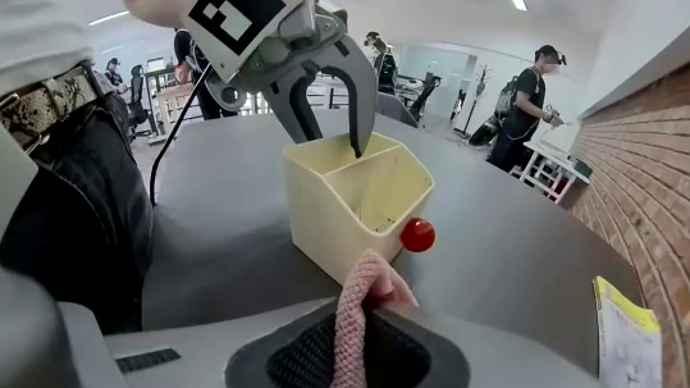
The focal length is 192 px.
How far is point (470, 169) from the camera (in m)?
0.48
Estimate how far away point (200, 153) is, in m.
0.35
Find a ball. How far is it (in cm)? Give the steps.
Location: (417, 234)
Opposite edges: (410, 251), (426, 220)
Span in the image = √((426 - 410)² + (251 - 220)²) = 35 px
True span ≈ 3.1 cm
Distance from the camera = focal length · true span / span in the image = 192 · 3.1 / 35 = 17.0 cm
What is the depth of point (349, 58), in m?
0.14
